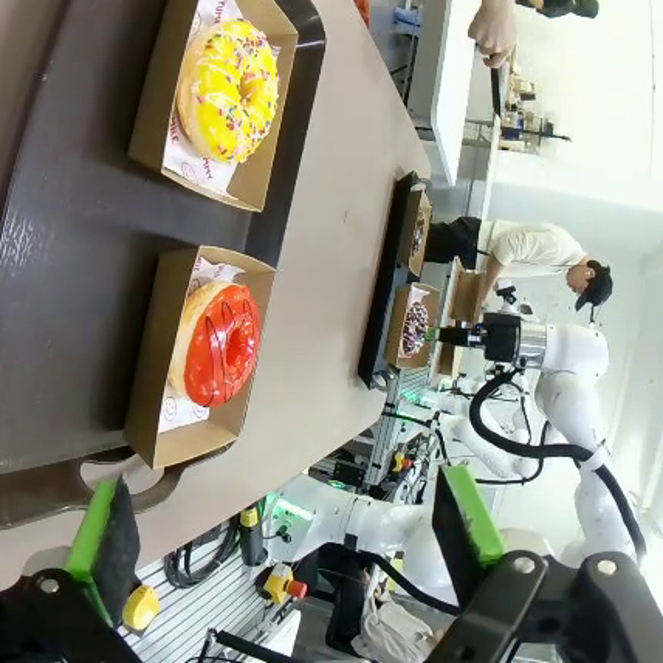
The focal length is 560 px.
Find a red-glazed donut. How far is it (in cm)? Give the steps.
Position in the image: (217, 344)
Edge pixels: (205, 405), (229, 284)
Apparent size = sqrt((229 - 205)^2 + (405 - 284)^2) = 123 px
Physical size ≈ 9.0 cm
Distance from the camera = focal length * physical size / apparent size = 560 * 9.0 / 123 = 41.0 cm
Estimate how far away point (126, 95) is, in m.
0.303
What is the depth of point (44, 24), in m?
0.235
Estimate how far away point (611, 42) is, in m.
3.554
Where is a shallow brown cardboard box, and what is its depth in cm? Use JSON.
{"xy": [248, 189], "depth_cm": 40.7}
